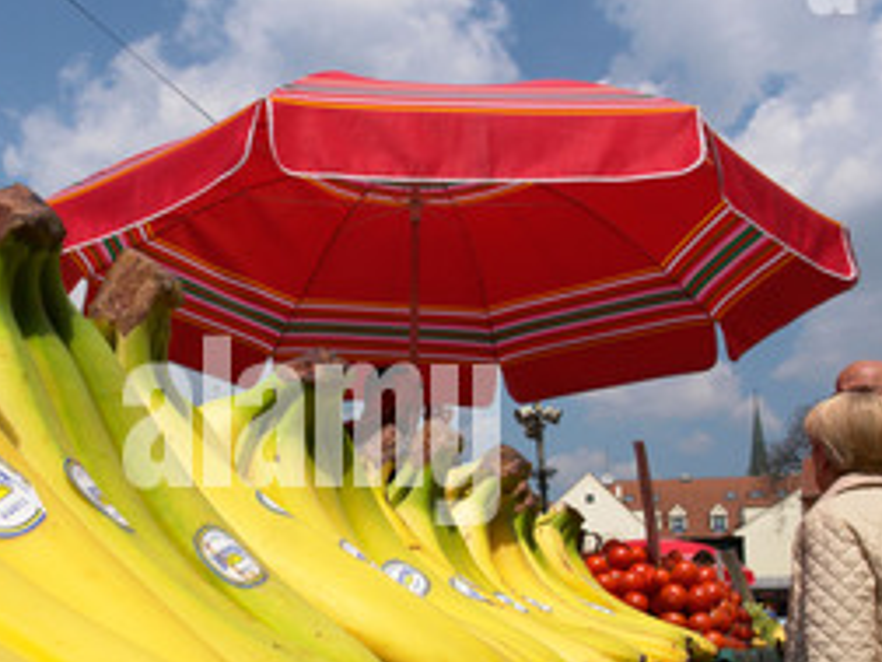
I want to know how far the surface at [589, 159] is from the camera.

~3.10 meters.

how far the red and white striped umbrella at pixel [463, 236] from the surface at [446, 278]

~0.17 meters.

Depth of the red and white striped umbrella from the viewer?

~4.31 meters.

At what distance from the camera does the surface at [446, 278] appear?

~4.44 meters.

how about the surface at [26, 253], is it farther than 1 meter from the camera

Yes.

